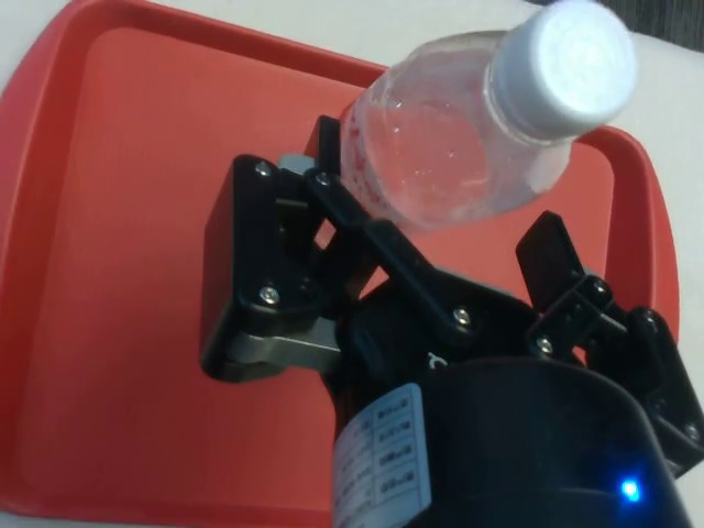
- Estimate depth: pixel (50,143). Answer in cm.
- roughly 32.6 centimeters
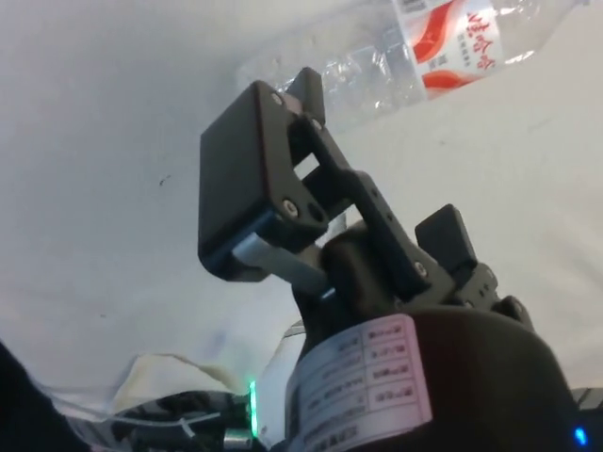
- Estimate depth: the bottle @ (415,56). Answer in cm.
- roughly 32.5 centimeters
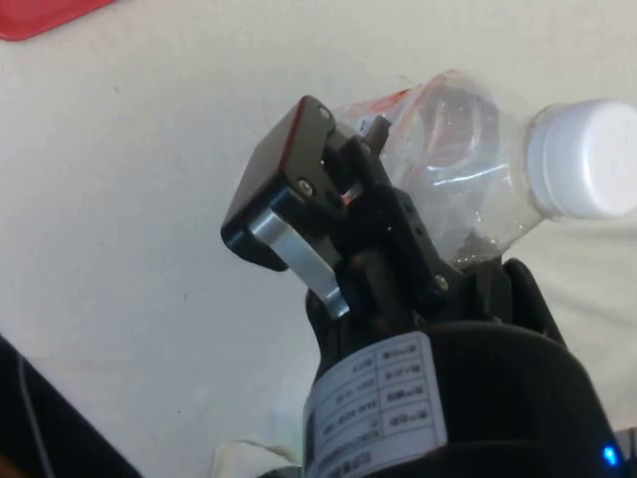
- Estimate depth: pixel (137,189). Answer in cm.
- roughly 60.6 centimeters
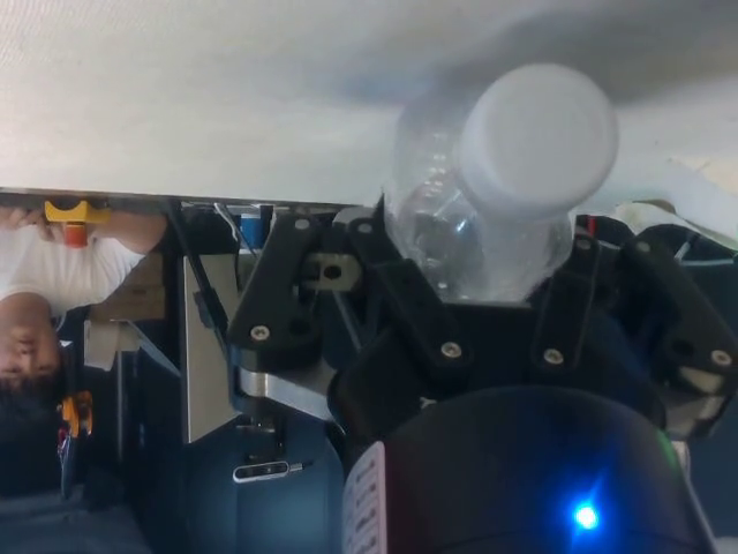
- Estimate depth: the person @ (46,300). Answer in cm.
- roughly 183.6 centimeters
